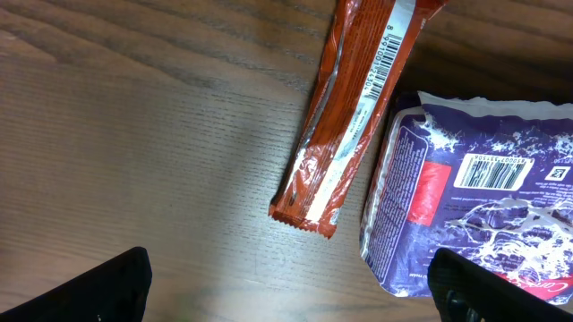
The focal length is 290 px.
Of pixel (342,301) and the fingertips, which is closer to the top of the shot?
The fingertips.
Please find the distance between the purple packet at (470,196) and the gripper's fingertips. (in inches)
Approx. 4.2 in.
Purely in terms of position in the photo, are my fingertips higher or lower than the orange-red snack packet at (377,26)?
Lower.
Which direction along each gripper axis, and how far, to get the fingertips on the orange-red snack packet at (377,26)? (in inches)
Right by 1.7 in, up by 2.7 in, forward by 3.1 in.
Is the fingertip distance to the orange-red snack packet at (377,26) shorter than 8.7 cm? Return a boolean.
False
